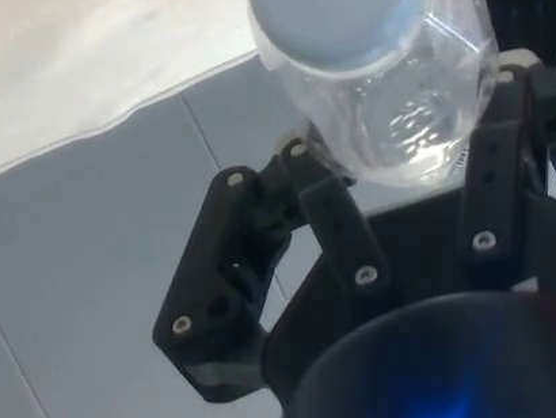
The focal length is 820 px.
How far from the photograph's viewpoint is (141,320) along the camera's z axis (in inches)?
45.75

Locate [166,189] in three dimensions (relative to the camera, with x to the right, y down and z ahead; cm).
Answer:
(-16.0, -2.8, 117.9)

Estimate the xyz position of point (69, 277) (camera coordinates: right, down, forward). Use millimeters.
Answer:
(-288, 95, 1149)

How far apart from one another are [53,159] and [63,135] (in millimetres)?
571

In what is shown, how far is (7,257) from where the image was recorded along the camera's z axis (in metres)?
1.136

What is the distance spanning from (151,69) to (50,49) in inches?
6.31

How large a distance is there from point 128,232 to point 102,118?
1.864 ft

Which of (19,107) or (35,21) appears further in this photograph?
(19,107)

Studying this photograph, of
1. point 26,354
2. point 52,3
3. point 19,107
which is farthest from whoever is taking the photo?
point 26,354

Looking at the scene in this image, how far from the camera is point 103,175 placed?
1.166 meters

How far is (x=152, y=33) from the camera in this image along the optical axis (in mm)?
421

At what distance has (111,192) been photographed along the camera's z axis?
116.6 centimetres

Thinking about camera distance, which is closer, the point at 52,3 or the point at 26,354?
the point at 52,3

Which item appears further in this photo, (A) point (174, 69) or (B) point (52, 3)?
(A) point (174, 69)

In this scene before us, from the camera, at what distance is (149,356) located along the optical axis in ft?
3.809

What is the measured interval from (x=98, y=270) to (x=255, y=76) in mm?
359

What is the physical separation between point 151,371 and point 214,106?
15.24 inches

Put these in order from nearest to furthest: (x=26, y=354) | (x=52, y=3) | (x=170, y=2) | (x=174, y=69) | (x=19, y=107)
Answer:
(x=52, y=3)
(x=170, y=2)
(x=19, y=107)
(x=174, y=69)
(x=26, y=354)

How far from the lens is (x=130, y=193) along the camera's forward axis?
3.841ft

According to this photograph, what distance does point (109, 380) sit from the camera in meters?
1.149

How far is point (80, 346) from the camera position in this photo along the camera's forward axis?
3.757 ft

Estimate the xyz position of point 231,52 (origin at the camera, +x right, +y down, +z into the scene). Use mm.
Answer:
(-34, -114, 601)

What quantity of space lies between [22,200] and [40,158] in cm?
6.3
